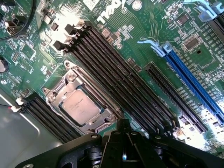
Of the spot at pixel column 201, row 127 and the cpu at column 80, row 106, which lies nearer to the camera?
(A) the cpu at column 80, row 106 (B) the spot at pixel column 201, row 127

(B)

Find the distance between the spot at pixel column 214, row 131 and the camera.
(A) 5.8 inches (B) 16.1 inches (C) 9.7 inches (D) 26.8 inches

(A)

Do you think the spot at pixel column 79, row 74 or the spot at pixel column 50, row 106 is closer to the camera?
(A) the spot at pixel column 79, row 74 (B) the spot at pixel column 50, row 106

(A)

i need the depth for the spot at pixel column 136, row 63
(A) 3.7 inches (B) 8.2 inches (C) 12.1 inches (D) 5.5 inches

(D)

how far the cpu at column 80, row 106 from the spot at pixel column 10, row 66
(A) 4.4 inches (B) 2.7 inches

(A)

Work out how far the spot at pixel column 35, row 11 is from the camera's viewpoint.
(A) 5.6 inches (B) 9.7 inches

(A)

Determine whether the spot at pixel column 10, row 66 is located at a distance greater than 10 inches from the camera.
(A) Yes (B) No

(B)

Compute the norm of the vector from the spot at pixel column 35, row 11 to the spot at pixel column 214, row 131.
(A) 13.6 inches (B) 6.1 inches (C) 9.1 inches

(C)

